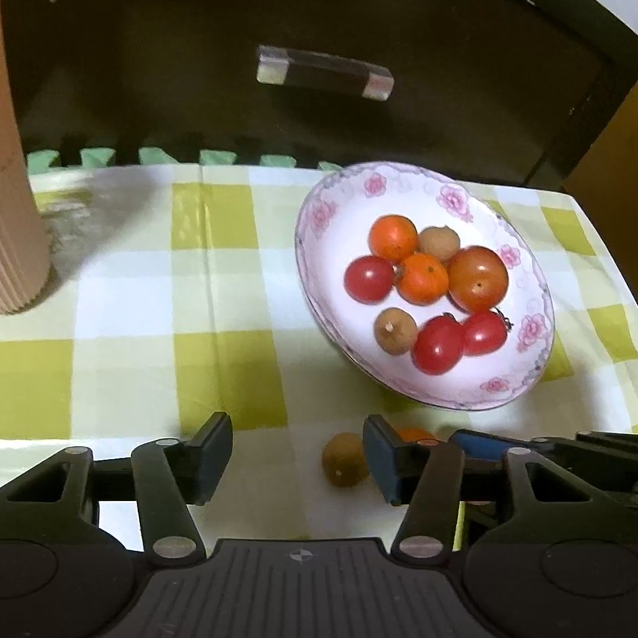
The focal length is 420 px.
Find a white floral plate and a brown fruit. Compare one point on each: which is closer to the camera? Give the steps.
White floral plate: at (340, 210), depth ≈ 26.2 cm
Brown fruit: at (396, 331), depth ≈ 21.8 cm
Depths: 21.8 < 26.2
Closer: brown fruit
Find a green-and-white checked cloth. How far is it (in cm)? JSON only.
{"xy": [178, 316], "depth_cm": 22.2}
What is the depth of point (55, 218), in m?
0.23
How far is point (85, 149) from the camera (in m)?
0.26
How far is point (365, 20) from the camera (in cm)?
20.9
